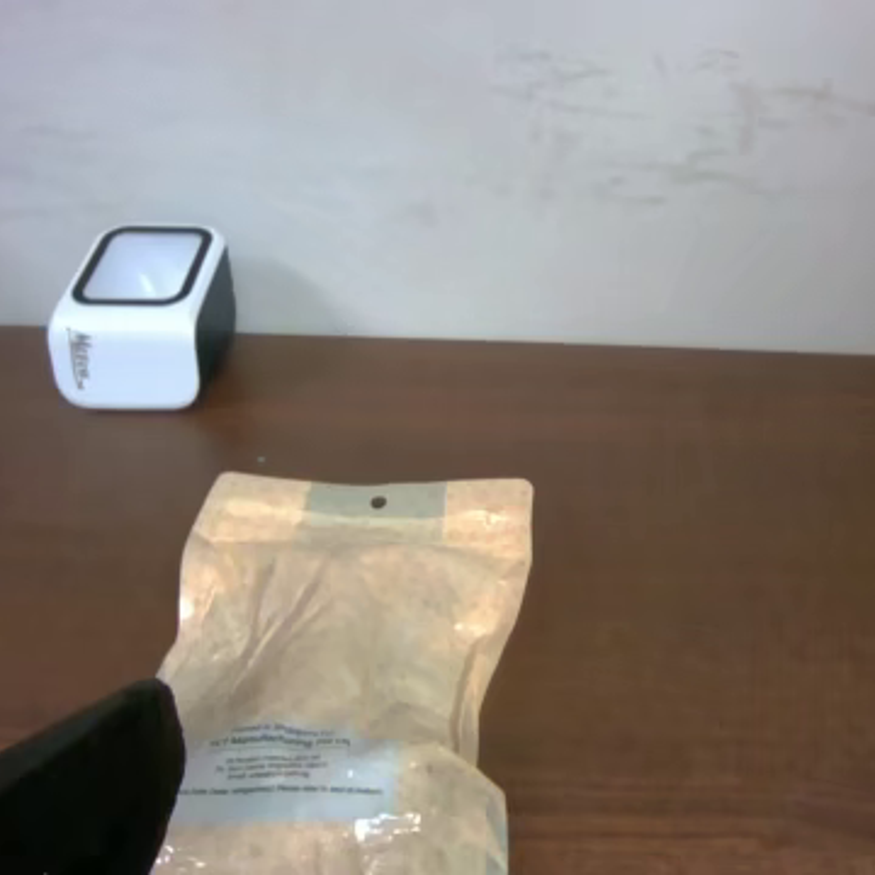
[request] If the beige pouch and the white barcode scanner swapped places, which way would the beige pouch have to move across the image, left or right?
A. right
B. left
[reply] B. left
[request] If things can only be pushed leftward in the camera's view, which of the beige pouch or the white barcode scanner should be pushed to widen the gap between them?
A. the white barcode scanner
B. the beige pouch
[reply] A. the white barcode scanner
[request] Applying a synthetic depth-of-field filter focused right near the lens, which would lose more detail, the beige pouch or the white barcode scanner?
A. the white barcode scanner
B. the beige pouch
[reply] A. the white barcode scanner
